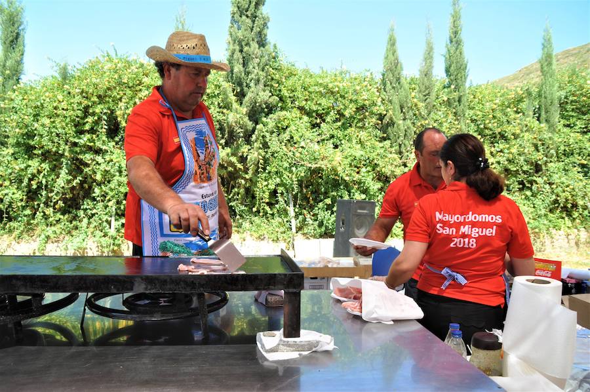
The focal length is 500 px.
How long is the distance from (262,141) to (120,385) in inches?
271

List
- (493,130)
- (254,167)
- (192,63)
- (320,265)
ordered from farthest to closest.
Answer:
(493,130)
(254,167)
(320,265)
(192,63)

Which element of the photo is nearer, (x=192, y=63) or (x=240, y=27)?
(x=192, y=63)

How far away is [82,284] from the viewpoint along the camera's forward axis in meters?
1.46

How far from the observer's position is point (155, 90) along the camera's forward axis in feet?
8.08

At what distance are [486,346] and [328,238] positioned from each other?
6.64 m

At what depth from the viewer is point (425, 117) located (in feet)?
30.0

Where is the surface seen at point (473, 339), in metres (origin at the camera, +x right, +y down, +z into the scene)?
(0.61, 0.49, 1.70)

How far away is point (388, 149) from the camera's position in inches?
340

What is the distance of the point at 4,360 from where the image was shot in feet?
4.67

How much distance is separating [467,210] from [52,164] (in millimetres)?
6937

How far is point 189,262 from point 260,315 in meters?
0.35

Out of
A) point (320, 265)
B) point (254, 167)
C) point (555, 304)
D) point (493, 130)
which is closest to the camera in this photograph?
point (555, 304)

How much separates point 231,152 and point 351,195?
209cm

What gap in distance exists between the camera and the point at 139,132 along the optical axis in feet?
7.32

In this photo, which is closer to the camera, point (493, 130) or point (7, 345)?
point (7, 345)

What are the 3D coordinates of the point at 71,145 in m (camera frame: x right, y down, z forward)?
(-3.38, -0.76, 7.58)

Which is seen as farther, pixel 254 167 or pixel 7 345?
pixel 254 167

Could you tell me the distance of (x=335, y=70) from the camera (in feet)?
28.7

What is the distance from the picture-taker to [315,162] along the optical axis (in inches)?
316

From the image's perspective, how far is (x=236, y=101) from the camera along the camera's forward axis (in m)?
7.97

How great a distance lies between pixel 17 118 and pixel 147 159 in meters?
6.38

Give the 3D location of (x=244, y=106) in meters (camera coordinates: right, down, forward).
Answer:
(-0.80, -1.40, 7.86)
